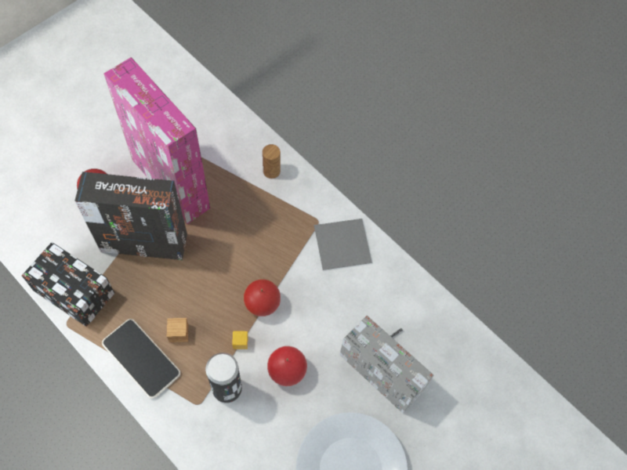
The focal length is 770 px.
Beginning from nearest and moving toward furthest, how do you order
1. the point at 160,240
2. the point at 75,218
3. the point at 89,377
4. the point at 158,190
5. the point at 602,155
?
the point at 158,190
the point at 160,240
the point at 75,218
the point at 89,377
the point at 602,155

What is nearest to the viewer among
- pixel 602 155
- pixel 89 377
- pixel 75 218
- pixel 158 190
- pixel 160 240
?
pixel 158 190

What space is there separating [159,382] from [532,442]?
665 mm

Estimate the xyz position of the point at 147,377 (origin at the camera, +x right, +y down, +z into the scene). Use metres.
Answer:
(-0.294, 0.252, 1.369)

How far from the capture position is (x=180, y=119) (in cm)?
128.1

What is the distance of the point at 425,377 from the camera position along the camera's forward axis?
130.1 cm

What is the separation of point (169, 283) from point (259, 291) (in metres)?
0.19

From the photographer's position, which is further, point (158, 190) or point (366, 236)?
point (366, 236)

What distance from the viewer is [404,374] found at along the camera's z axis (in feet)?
4.27

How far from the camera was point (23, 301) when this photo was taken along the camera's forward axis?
7.119ft

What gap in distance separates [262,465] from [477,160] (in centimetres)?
141.2

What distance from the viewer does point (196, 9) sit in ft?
8.72

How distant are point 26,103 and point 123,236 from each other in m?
0.44

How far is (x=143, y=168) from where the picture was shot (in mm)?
1530

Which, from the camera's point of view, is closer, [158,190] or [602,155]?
[158,190]

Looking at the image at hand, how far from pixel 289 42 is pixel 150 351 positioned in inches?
59.40

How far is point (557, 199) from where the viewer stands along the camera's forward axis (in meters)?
2.38

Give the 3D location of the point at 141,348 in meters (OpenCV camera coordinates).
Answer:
(-0.310, 0.206, 1.391)

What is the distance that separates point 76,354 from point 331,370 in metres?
0.99

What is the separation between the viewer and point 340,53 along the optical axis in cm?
259.8

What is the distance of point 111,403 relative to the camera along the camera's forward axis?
2.05 meters

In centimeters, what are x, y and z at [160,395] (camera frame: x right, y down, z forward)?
(-27.1, 28.5, 136.5)

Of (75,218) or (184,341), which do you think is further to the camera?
(75,218)
